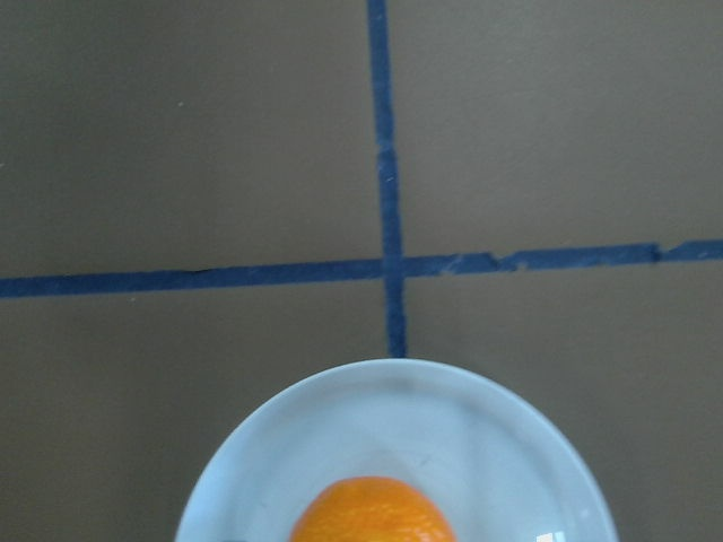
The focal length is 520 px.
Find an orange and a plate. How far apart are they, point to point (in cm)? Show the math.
Orange: at (367, 508), depth ≈ 21.6 cm
Plate: at (427, 424), depth ≈ 23.7 cm
Difference in the image plane ≈ 4.0 cm
Depth difference = 23.7 − 21.6 = 2.1 cm
Distance = √(difference in the image plane² + depth difference²) = √(4.0² + 2.1²) = 4.5 cm
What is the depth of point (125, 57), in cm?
27.0
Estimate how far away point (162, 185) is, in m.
0.260
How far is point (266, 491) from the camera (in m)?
0.234
